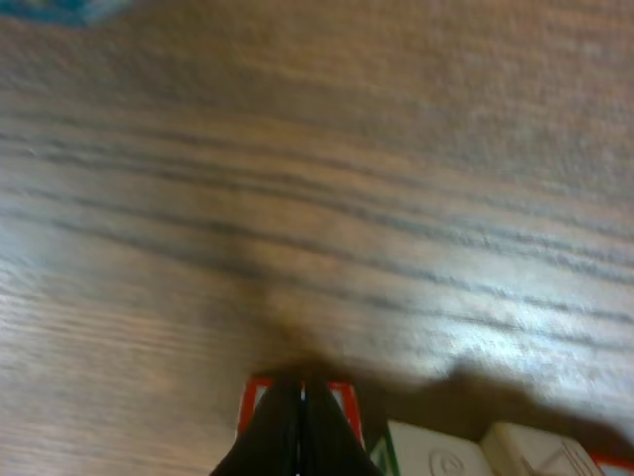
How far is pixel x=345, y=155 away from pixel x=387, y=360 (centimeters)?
roughly 5.7cm

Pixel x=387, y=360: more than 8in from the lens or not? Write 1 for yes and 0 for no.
0

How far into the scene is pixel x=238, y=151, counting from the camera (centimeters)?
I'd say 9.4cm.

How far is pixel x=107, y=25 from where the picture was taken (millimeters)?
I'd estimate 83mm.

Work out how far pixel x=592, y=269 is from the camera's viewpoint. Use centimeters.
Depth: 10.8cm.

